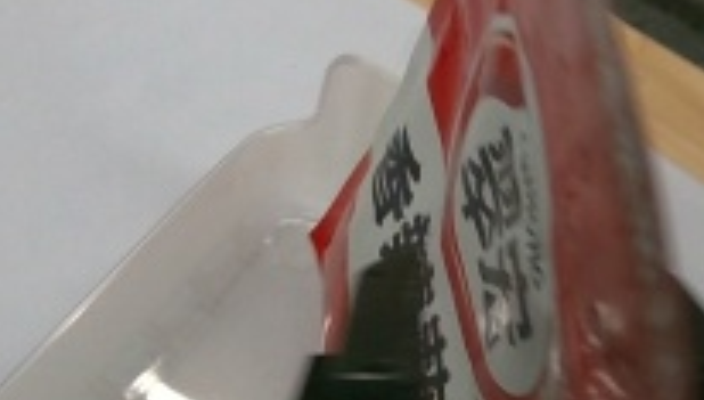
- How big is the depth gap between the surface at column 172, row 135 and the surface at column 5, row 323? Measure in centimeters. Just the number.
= 4.8
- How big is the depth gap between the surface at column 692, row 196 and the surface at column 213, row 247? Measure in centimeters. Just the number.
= 4.8
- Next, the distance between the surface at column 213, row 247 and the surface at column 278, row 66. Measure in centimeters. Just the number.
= 10.5
